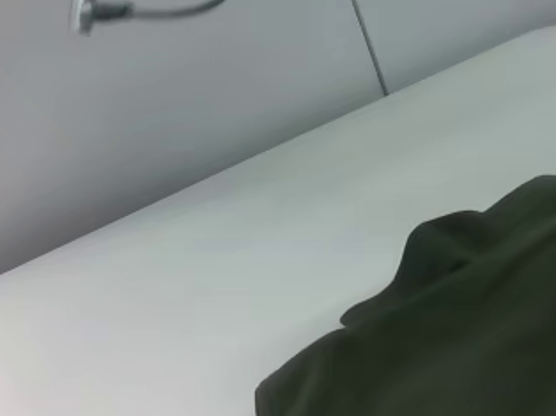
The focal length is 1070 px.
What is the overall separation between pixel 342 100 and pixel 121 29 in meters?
0.200

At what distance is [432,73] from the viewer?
3.062 feet

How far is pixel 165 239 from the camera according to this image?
79.4cm

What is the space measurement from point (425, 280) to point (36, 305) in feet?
1.041

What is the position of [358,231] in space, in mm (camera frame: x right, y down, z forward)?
(51, 15, 686)

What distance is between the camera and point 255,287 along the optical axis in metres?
0.668

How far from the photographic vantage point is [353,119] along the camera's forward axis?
0.882 metres

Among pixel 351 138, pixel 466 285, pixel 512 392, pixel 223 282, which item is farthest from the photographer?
pixel 351 138

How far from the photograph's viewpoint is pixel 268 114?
2.989 ft

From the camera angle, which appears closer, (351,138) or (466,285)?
(466,285)

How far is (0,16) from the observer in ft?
2.716

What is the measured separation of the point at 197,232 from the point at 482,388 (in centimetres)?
34.6

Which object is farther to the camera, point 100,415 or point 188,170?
point 188,170

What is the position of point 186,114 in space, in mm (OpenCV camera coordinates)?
(-76, -78, 893)

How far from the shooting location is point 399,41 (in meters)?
0.916

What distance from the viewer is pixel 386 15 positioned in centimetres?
90.4

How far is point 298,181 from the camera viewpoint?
802 mm

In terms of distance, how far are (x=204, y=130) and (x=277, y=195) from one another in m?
0.138

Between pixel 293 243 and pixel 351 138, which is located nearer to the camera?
pixel 293 243

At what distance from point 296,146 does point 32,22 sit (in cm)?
23.0

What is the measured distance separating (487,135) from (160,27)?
0.933 feet

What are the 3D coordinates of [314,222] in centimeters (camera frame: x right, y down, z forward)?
(2.4, 1.0, 72.3)

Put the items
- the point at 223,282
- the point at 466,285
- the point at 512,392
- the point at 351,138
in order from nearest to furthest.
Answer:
the point at 512,392, the point at 466,285, the point at 223,282, the point at 351,138
